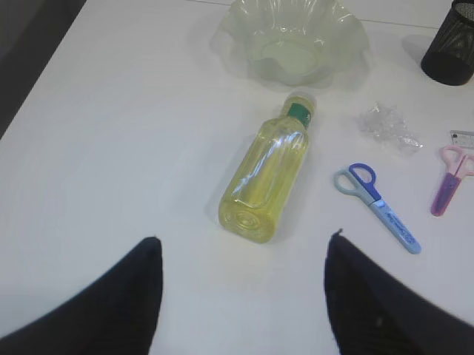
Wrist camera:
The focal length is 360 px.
The physical width of the bottle at (259, 188) comes out to 5.9 centimetres.
